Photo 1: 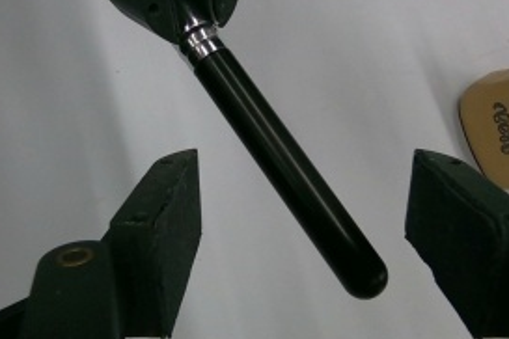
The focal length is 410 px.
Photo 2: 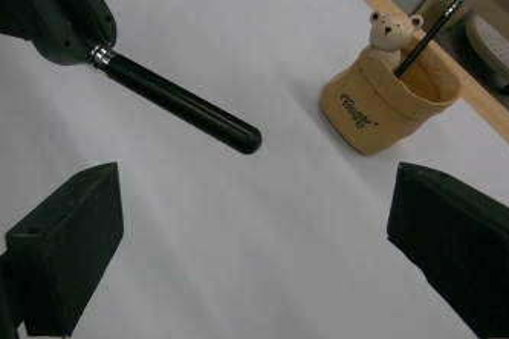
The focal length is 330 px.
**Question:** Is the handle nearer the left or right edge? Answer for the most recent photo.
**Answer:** Left.

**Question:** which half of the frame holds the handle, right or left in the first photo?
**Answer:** Right.

